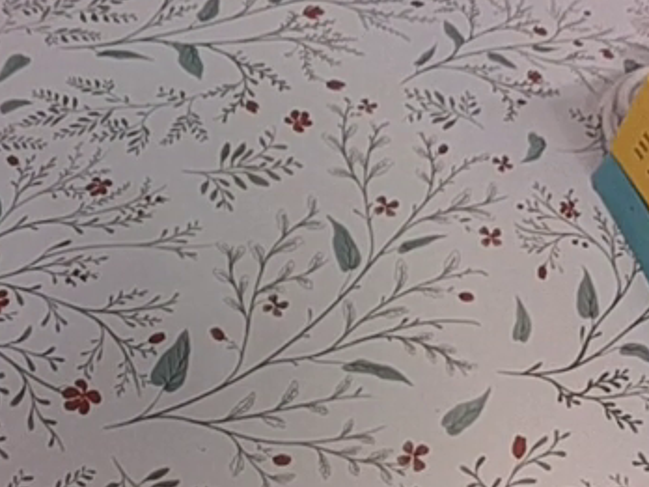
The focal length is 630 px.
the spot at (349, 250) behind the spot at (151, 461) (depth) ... 6.4 centimetres
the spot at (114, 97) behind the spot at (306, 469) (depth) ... 10.3 centimetres
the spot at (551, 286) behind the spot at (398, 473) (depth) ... 5.5 centimetres
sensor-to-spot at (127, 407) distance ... 29.4 centimetres
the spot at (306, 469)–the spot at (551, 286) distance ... 16.7 centimetres
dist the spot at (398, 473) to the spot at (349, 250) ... 12.1 centimetres
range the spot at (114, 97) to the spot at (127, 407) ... 20.4 centimetres
